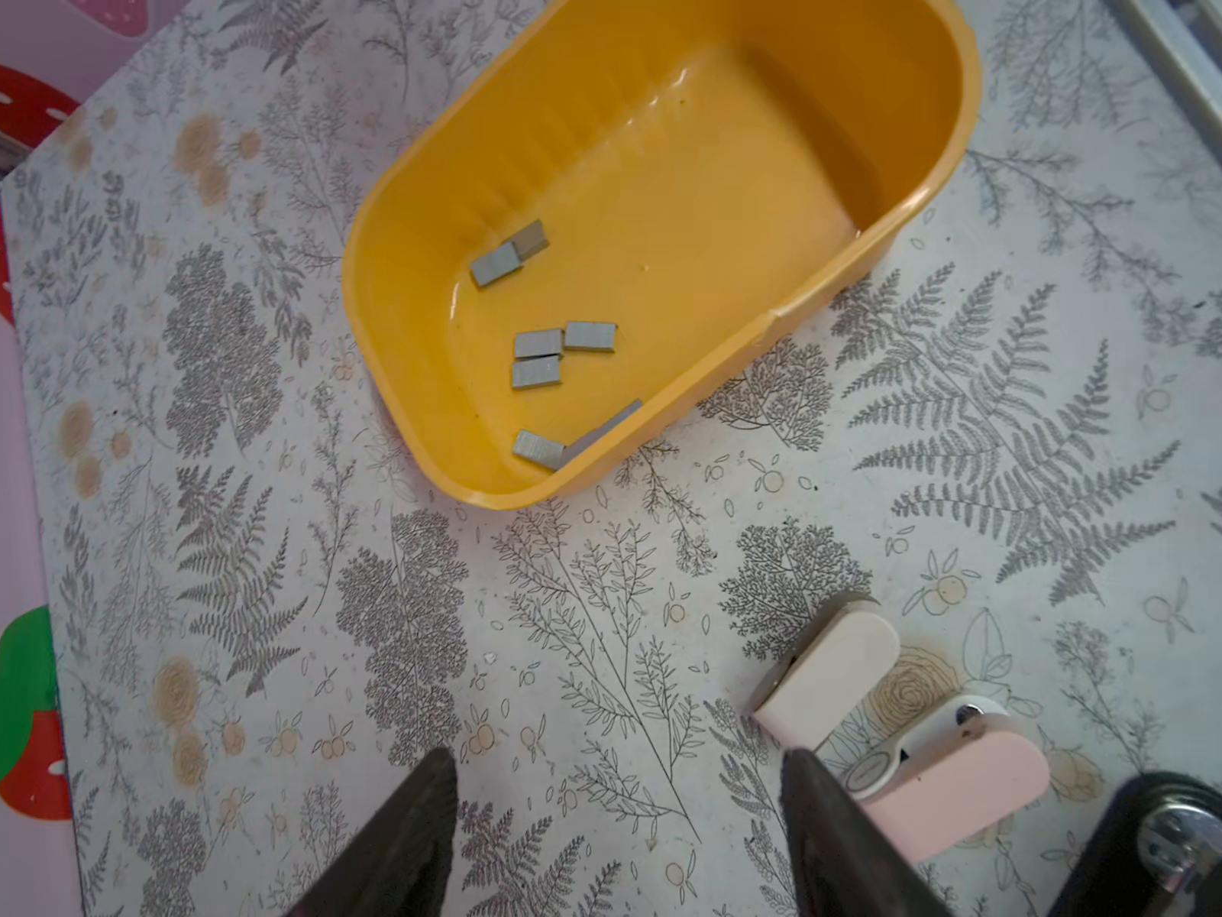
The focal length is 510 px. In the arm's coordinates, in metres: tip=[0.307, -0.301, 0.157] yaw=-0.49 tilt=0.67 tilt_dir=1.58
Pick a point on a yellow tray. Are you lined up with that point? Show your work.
Yellow tray: at (402, 398)
Going straight down, the gripper lands at: (734, 635)
Error right in the picture ~ -0.131 m
Error up in the picture ~ 0.098 m
Picture right, in the arm's axes = (cos(yaw), sin(yaw)) = (cos(-0.49), sin(-0.49)) = (0.882, -0.471)
Picture up, in the arm's axes = (-sin(yaw), cos(yaw)) = (0.471, 0.882)
Move = error right * picture right + error up * picture up = -0.131 * (0.882, -0.471) + 0.098 * (0.471, 0.882) = (-0.069, 0.148) m
Goal = tip + move = (0.307, -0.301) + (-0.069, 0.148) = (0.238, -0.153) m
Length of the move = sqrt((-0.069)**2 + 0.148**2) = 0.163 m
Lined up (within 0.02 m)? 0.163 >= 0.02, so no
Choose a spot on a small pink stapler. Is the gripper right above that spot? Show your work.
Small pink stapler: at (958, 785)
Going straight down, the gripper lands at: (734, 635)
Error right in the picture ~ 0.079 m
Error up in the picture ~ -0.037 m
Picture right, in the arm's axes = (cos(yaw), sin(yaw)) = (cos(-0.49), sin(-0.49)) = (0.882, -0.471)
Picture up, in the arm's axes = (-sin(yaw), cos(yaw)) = (0.471, 0.882)
Move = error right * picture right + error up * picture up = 0.079 * (0.882, -0.471) + (-0.037) * (0.471, 0.882) = (0.052, -0.070) m
Goal = tip + move = (0.307, -0.301) + (0.052, -0.070) = (0.359, -0.371) m
Length of the move = sqrt(0.052**2 + (-0.070)**2) = 0.087 m
Lined up (within 0.02 m)? 0.087 >= 0.02, so no
